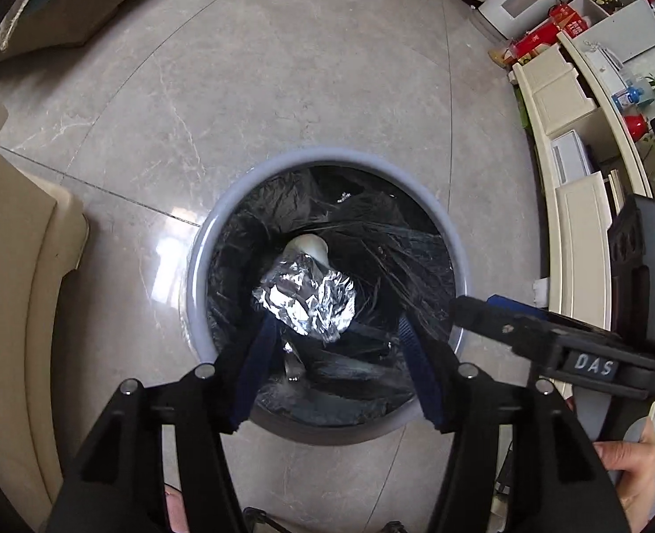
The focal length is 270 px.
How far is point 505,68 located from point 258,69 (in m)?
1.370

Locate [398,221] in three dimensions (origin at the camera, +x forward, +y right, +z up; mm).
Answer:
(268, 71, 45)

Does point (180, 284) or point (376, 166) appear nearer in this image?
point (376, 166)

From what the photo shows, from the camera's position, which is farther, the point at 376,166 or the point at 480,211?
the point at 480,211

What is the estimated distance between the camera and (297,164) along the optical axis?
0.638ft

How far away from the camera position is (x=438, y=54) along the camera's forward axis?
0.715 m

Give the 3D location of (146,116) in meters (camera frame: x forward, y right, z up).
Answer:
(0.378, -0.351, 0.279)

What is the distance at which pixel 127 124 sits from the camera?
363 mm

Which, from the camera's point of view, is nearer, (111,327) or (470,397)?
(470,397)

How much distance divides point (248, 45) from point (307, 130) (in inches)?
11.68

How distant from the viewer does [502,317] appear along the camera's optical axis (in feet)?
0.381

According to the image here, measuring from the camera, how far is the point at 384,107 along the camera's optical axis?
0.565 meters

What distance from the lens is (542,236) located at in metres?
0.745

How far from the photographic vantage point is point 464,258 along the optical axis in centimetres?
23.7

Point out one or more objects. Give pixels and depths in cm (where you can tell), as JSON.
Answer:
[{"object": "black liner", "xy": [379, 252]}, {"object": "trash bin", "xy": [455, 247], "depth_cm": 23.8}]

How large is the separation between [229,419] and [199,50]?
69.7 centimetres

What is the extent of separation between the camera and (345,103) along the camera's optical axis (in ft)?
1.731
